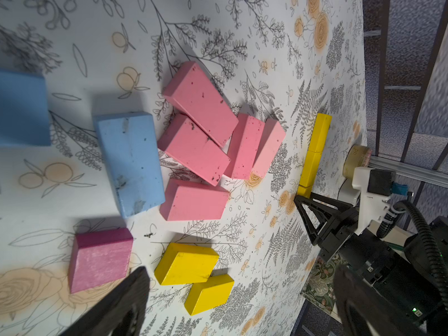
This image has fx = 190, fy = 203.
The forward offset of the light blue block near (130,162) from the gripper's fingertips along the approach axis is 4.1 centimetres.
In this camera frame, the fingers aim at the light blue block near (130,162) once they move up.
The sideways correction needed to align the end effector with the light blue block near (130,162) is 6.6 centimetres left.
